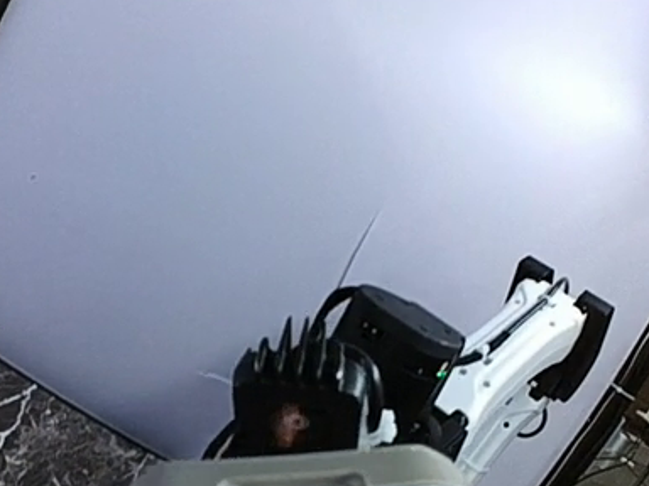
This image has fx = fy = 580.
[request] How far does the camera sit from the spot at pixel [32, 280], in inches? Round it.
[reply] 29 in
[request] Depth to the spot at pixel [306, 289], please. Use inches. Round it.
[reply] 28 in
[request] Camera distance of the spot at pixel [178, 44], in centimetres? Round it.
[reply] 69 cm
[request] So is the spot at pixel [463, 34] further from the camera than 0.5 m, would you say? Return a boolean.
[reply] true
